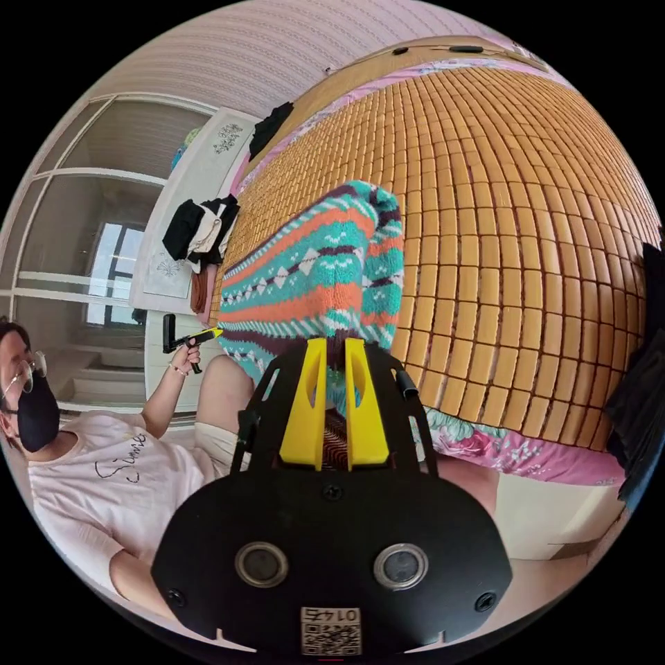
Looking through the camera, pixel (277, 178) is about 595 mm away.
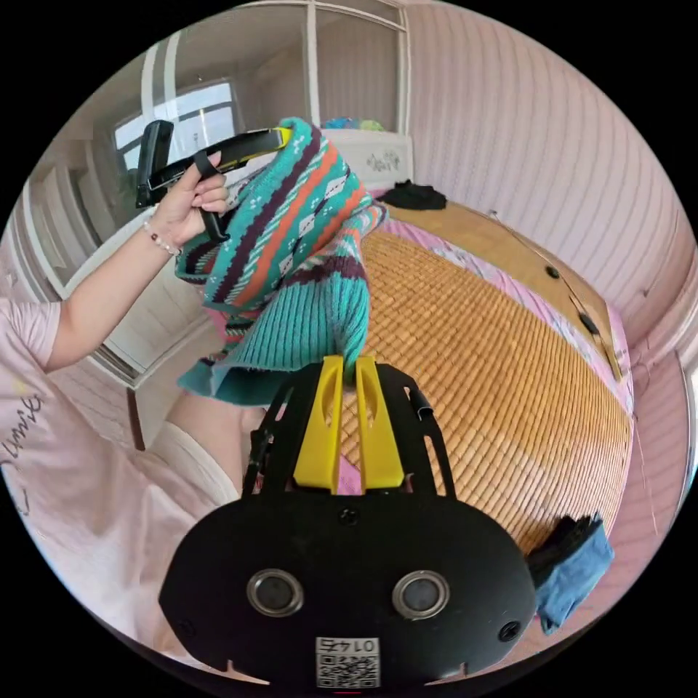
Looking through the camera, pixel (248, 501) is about 46 mm away.
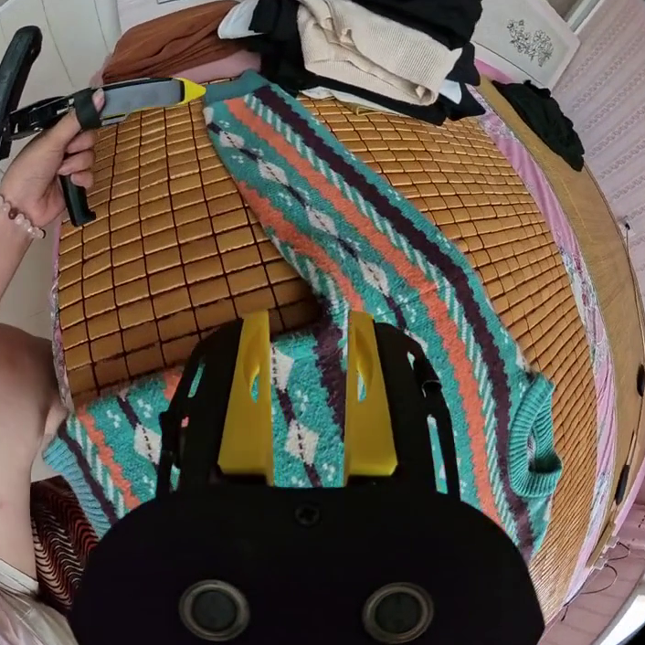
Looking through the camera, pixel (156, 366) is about 227 mm away.
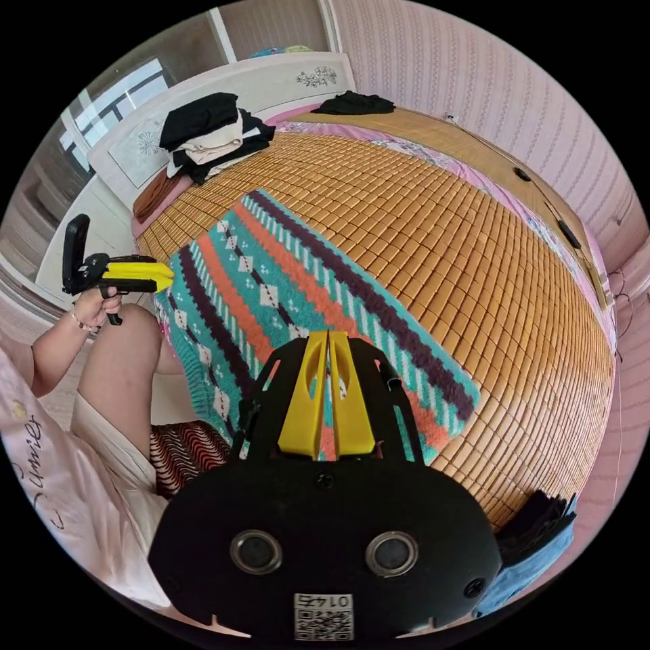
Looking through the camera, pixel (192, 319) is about 310 mm away.
